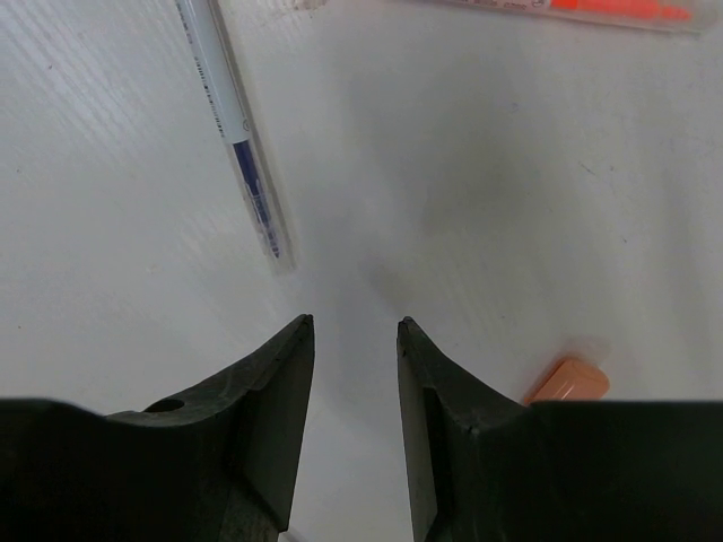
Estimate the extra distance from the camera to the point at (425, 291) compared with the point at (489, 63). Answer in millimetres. 44
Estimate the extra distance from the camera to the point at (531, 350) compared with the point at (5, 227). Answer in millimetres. 42
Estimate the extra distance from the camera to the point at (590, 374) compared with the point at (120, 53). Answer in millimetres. 63
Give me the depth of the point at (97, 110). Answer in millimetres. 143
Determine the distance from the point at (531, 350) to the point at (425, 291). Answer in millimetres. 62
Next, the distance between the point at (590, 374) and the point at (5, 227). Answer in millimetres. 245
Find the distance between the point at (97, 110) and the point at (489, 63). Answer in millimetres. 128
